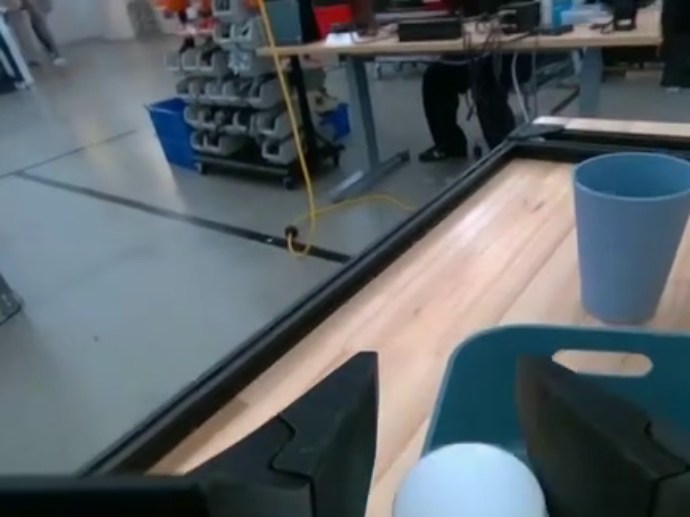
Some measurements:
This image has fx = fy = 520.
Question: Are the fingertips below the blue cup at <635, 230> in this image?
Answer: Yes.

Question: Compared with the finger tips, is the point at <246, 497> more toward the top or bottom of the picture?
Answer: The point at <246, 497> is closer to the bottom edge than the finger tips.

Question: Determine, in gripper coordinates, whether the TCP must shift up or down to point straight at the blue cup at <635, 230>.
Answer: Shift down.

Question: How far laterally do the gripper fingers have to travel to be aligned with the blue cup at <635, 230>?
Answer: 13.6 centimetres to the right.

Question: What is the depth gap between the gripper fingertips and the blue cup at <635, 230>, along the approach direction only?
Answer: Something like 22.2 centimetres.

